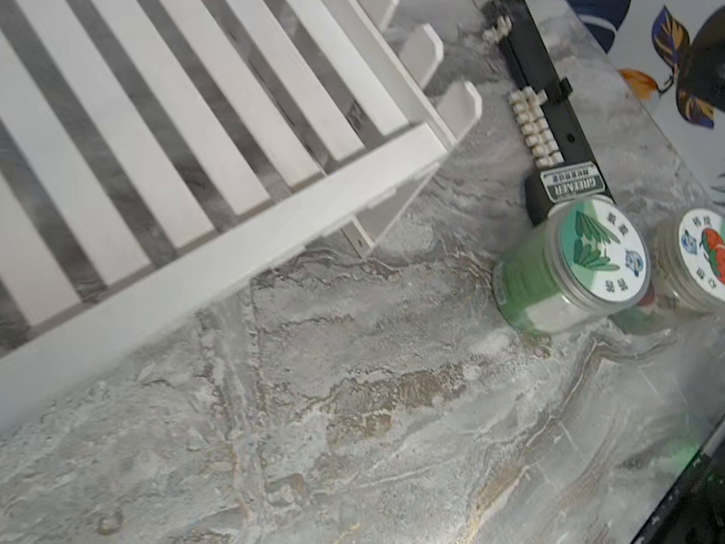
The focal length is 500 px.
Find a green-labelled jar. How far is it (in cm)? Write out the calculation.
Pixel: (574, 275)
Edge pixels: (551, 214), (585, 320)
Apparent size = sqrt((585 - 551)^2 + (320 - 214)^2) = 111 px
Real size: about 7.7 cm
Depth = focal length * real size / apparent size = 500 * 7.7 / 111 = 34.7 cm
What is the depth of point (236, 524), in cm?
31.3
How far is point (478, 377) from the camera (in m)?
0.400
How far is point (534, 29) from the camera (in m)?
0.514
